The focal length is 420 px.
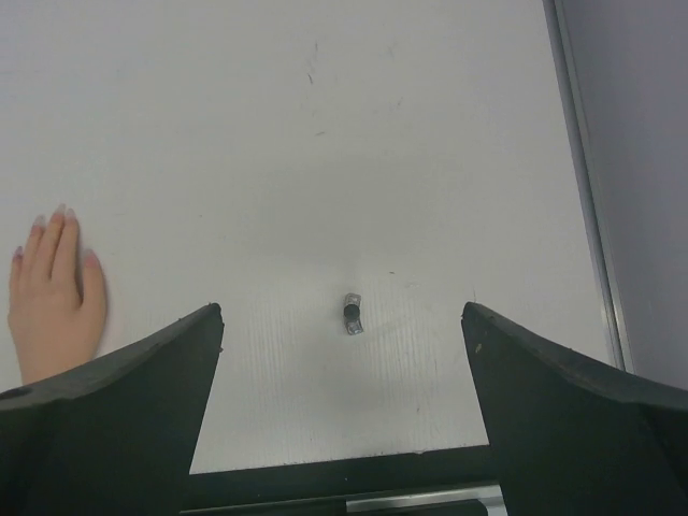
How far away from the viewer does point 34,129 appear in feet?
1.511

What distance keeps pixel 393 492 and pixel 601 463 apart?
0.391 metres

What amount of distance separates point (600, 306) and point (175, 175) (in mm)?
483

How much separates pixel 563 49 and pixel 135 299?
0.577m

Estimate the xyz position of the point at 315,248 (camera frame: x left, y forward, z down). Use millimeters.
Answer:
(32, 448, -16)

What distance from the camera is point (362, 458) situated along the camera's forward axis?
0.414m

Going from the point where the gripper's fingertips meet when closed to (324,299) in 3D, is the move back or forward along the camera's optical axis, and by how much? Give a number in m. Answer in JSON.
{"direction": "forward", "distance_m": 0.290}

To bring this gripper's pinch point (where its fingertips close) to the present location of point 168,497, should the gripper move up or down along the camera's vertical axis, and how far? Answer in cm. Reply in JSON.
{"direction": "down", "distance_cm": 4.1}

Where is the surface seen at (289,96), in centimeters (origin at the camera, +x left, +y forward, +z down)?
(6.3, 47.8, -19.1)

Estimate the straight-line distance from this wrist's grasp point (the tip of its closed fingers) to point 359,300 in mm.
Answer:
291

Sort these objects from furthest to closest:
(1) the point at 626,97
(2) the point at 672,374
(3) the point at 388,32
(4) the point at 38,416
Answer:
1. (3) the point at 388,32
2. (1) the point at 626,97
3. (2) the point at 672,374
4. (4) the point at 38,416

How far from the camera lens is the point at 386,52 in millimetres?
492

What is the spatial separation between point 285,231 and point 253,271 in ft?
0.178

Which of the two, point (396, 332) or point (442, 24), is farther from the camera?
point (442, 24)

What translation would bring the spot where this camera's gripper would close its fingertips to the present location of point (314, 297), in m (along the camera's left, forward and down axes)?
(0.031, 0.290, 0.018)

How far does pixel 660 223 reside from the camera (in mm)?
412

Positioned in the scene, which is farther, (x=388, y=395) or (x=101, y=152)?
(x=101, y=152)

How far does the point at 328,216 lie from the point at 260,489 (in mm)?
283

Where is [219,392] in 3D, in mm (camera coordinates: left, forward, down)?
(126, 420, 130)

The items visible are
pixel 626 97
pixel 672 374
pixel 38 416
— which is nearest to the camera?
pixel 38 416

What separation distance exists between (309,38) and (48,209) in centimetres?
34.8

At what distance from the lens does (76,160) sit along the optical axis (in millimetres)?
456

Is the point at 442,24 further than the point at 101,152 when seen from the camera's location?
Yes

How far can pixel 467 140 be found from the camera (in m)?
0.476

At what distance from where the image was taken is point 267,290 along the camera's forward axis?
1.440ft

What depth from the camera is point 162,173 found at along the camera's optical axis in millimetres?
457

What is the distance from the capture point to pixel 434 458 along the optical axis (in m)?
0.417
